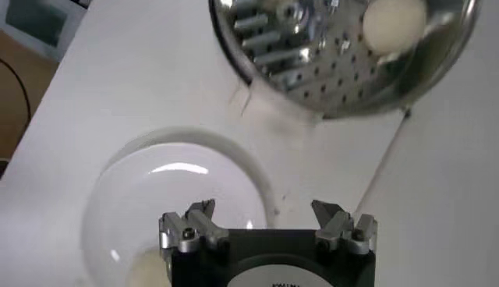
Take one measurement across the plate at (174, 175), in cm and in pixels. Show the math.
True size: about 29.0 cm
Edges: (82, 238), (243, 171)
Size in pixels = sqrt((243 - 82)^2 + (238 - 171)^2) = 174 px
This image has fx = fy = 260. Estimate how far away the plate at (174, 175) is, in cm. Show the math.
Depth = focal length * true size / size in pixels = 260 * 29.0 / 174 = 43.3 cm
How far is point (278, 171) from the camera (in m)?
0.484
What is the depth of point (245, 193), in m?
0.466
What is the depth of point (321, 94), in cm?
32.9
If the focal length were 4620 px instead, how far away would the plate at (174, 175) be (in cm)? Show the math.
Depth = focal length * true size / size in pixels = 4620 * 29.0 / 174 = 770.0 cm
